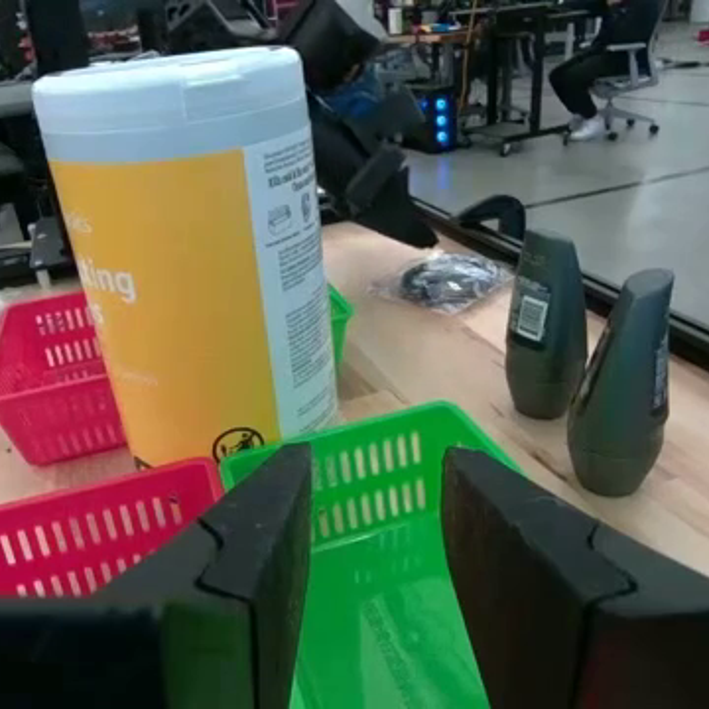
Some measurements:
<question>how much distance between gripper fingers and the green tray at (383,646)</question>
<answer>172 millimeters</answer>
